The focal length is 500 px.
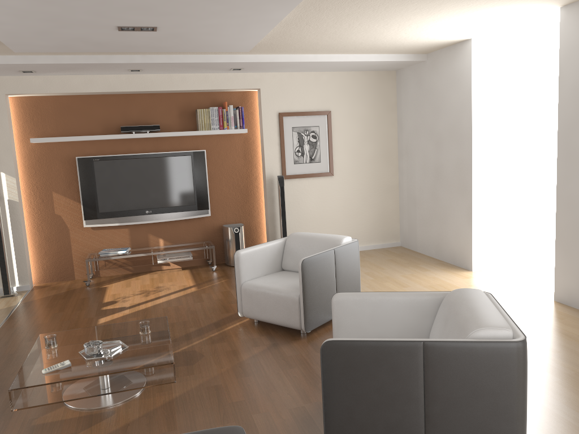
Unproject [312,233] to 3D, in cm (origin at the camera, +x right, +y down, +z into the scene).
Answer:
(22, 16, 479)

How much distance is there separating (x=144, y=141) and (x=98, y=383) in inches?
158

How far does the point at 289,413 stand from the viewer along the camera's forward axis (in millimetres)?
2928

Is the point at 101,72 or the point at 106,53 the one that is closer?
the point at 106,53

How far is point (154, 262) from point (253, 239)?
141 centimetres

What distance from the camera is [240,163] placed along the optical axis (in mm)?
6839

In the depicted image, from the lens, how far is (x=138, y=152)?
21.2 feet

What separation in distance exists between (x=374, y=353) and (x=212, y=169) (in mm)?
4862

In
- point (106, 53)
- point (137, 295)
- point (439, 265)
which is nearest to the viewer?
point (106, 53)

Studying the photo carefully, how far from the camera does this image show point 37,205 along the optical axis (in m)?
6.19

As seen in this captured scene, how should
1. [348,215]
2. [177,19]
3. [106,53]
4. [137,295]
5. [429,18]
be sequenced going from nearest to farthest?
[177,19] → [429,18] → [106,53] → [137,295] → [348,215]

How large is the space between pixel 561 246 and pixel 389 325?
243 centimetres

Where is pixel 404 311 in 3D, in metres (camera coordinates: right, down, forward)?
(0.67, 0.55, 2.93)

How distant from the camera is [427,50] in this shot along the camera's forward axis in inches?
237

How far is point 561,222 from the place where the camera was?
14.7 feet

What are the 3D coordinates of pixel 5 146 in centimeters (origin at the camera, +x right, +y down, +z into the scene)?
(-328, -82, 580)

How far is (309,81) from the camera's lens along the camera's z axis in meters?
6.72

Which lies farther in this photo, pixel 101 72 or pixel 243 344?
pixel 101 72

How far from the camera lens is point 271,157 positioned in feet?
22.0

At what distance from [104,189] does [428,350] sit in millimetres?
5115

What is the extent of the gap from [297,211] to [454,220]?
6.76 ft

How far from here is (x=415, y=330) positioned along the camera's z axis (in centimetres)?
294
